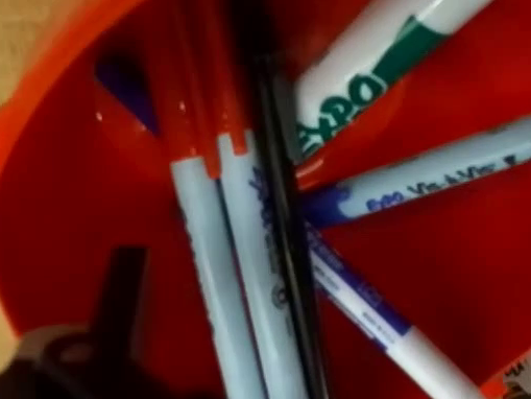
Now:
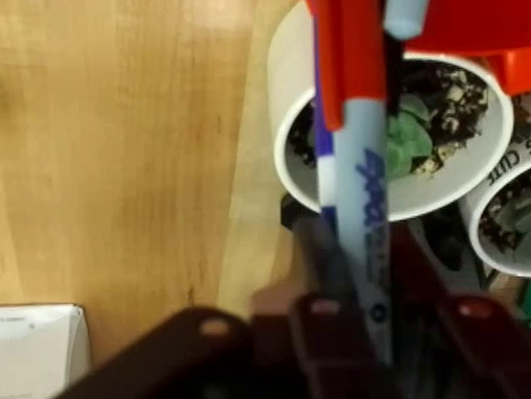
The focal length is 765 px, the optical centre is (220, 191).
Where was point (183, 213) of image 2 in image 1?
out of view
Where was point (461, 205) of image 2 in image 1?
out of view
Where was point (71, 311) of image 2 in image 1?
out of view
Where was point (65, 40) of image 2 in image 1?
out of view
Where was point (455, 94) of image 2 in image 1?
out of view
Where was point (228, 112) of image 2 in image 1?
out of view
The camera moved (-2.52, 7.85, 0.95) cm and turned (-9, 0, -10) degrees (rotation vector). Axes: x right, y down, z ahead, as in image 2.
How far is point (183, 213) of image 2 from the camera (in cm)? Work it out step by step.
Same point in image 1: out of view, so can't triangulate
Estimated depth ~ 36.8 cm
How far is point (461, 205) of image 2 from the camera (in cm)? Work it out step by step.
Same point in image 1: out of view, so can't triangulate
Estimated depth ~ 30.7 cm
